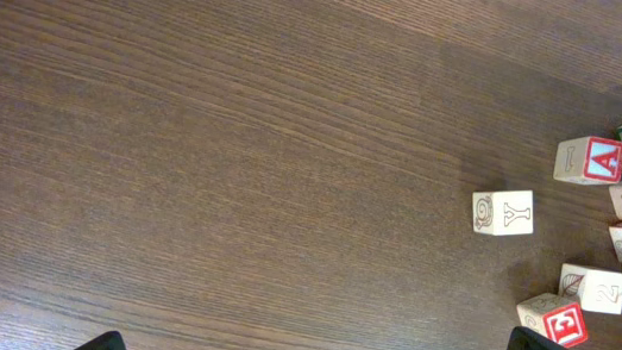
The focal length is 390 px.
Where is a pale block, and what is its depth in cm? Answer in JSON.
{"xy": [592, 286], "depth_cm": 28.0}
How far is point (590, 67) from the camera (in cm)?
30.4
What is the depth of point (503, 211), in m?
0.268
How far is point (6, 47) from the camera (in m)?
0.258
